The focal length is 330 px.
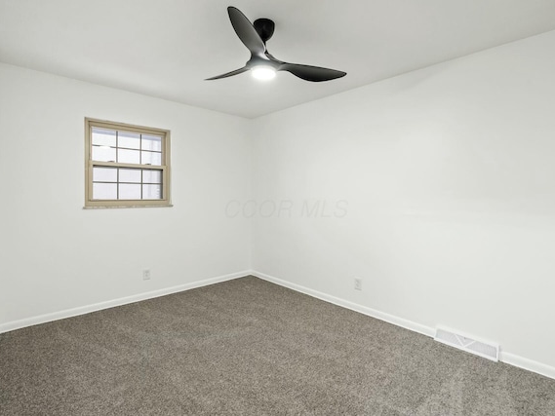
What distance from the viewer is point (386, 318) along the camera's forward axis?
11.0 ft

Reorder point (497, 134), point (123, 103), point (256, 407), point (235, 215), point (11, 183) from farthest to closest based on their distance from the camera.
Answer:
point (235, 215), point (123, 103), point (11, 183), point (497, 134), point (256, 407)

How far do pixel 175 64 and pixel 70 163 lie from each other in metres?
1.52

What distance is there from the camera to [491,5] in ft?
6.48

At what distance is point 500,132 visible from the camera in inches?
99.2

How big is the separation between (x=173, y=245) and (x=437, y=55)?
3.55 meters

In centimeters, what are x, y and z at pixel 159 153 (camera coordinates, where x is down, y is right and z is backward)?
(-70, -150, -418)

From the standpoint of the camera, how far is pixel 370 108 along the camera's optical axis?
3.43m

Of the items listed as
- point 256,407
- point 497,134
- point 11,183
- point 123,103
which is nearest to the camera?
point 256,407

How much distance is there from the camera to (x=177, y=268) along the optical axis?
427 centimetres

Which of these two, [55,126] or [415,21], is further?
[55,126]

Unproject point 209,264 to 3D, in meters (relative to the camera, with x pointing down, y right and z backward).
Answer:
(0.80, -0.96, -4.60)

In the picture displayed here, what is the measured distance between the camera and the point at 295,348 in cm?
277

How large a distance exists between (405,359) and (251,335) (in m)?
1.34

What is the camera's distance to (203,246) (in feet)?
14.9

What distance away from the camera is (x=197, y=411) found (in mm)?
1984

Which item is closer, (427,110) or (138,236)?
(427,110)

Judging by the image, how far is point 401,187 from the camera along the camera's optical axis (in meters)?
3.20

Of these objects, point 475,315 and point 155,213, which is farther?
point 155,213

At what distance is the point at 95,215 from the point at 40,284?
0.83 m

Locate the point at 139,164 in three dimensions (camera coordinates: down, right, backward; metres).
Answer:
(-0.53, -1.67, -4.00)

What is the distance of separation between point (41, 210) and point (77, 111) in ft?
3.50

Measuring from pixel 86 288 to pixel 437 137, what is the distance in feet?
12.7
